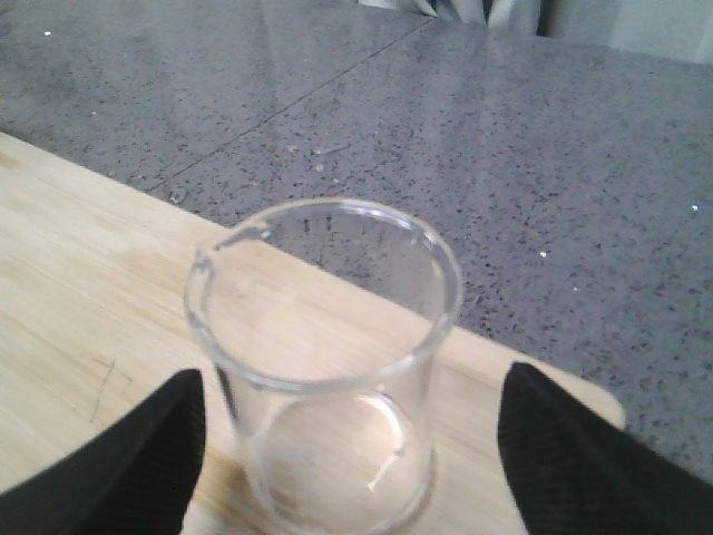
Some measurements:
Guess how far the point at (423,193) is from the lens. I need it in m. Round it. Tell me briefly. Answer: Along the camera's viewing axis, the point at (423,193) is 0.26 m out.
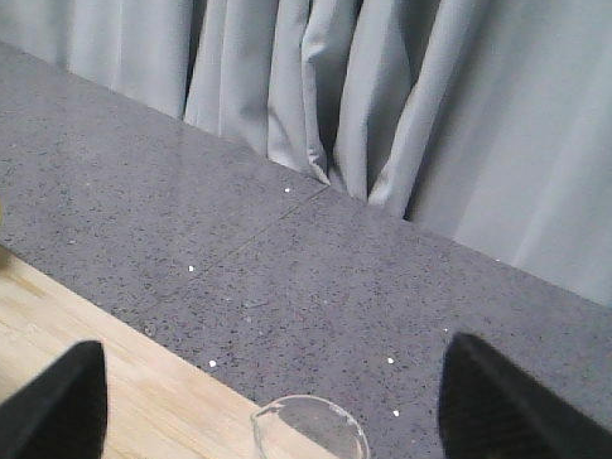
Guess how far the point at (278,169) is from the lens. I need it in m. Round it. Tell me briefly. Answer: Along the camera's viewing axis, the point at (278,169) is 0.67 m out.
